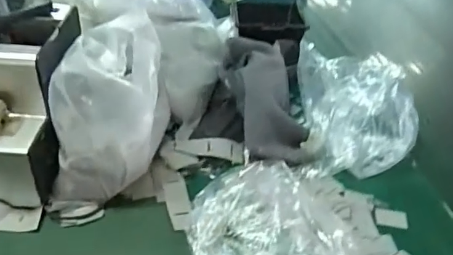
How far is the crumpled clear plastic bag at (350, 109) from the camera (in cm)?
58.0
